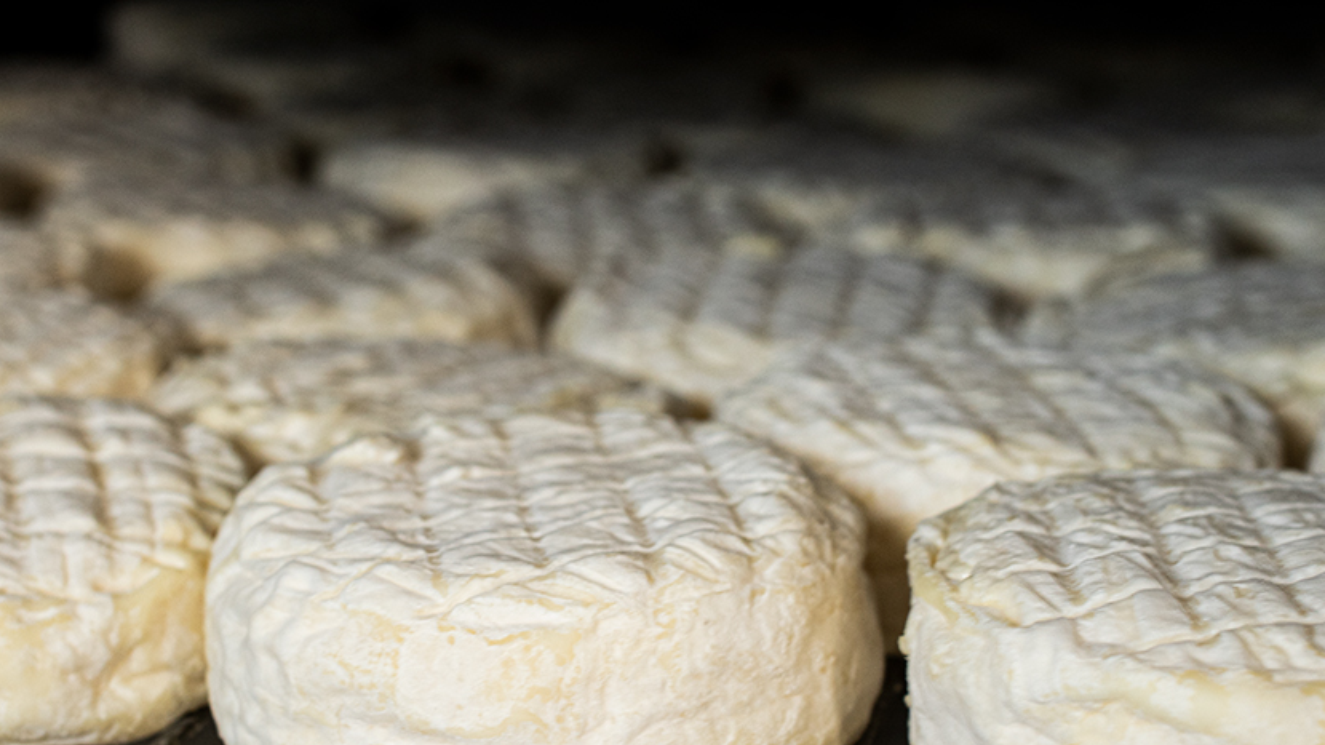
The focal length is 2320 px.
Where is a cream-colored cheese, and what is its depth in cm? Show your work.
Pixel: (539, 621)
Edges: (208, 630), (875, 621)
Size in pixels = sqrt((875 - 208)^2 + (630 - 621)^2) = 667 px
Physical size ≈ 10.9 cm
Distance = focal length * physical size / size in pixels = 2320 * 10.9 / 667 = 37.9 cm
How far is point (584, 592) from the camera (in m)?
0.37
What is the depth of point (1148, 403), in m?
0.45
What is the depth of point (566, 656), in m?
0.37
